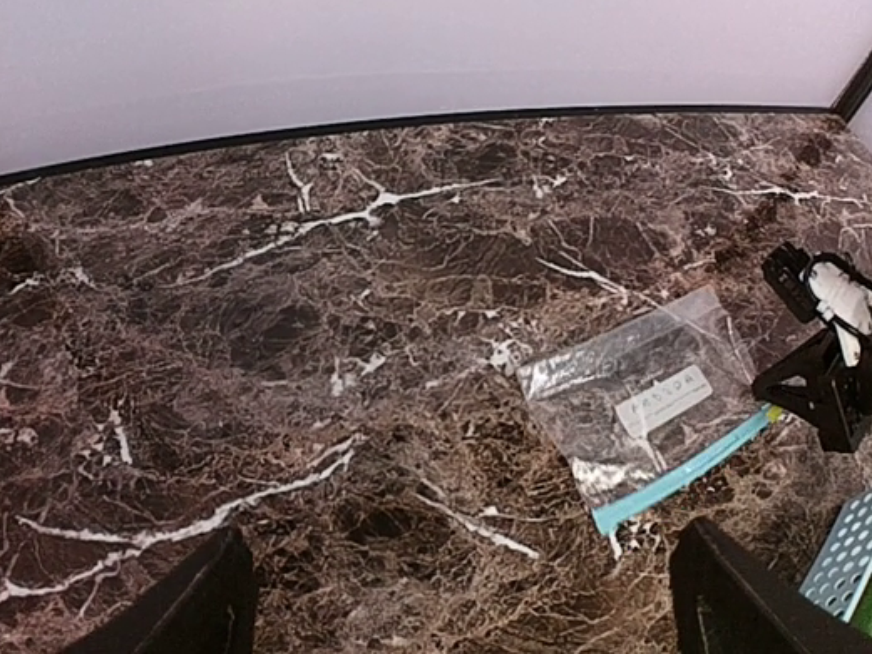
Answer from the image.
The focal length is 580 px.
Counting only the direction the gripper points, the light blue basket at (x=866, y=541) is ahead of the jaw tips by 119 millimetres.
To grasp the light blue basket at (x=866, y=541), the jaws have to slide right.
